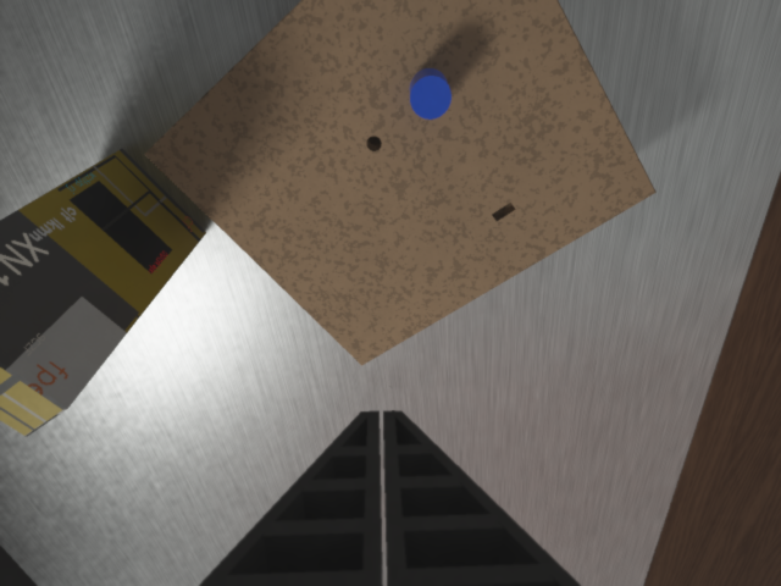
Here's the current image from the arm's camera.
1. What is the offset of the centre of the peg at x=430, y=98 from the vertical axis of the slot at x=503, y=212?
59 mm
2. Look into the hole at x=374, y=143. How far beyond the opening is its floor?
9 mm
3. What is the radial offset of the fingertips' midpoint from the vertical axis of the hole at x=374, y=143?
33 mm
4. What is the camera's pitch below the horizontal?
58°
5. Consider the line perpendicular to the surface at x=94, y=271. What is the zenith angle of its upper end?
90°
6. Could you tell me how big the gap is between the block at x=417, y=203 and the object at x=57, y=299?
28 mm
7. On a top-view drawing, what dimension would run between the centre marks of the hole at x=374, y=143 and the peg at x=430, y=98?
29 mm
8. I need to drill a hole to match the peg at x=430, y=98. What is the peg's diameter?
14 mm
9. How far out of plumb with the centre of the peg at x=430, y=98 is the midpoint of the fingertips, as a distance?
54 mm
